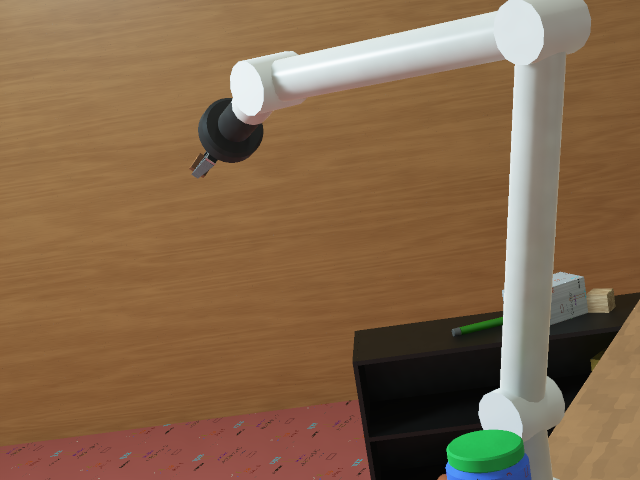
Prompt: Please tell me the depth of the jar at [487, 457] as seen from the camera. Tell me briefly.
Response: Close to 1.21 m.

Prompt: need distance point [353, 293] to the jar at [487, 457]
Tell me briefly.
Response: 3.11 m

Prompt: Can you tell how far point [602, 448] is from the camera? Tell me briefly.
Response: Approximately 1.55 m.

